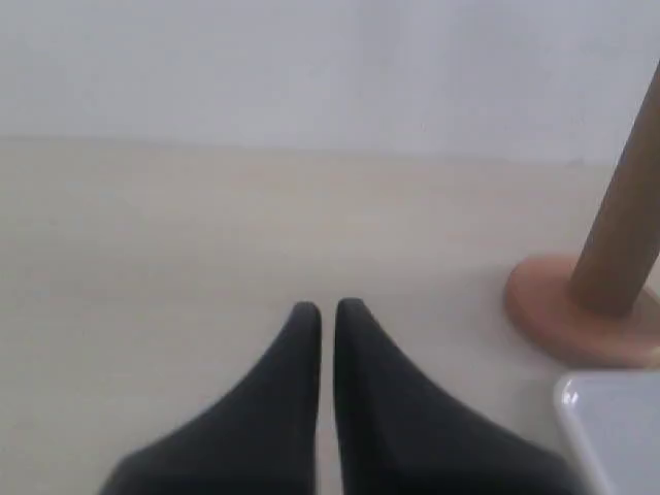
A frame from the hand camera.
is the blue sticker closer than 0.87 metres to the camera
I can't tell, because I don't see any blue sticker.
Where in the image do you see the tube, and how far from the camera (in m)?
x=627, y=232, 0.37 metres
What's the depth to the spot at pixel x=358, y=282 in m? No need to be exact.
0.43 metres.
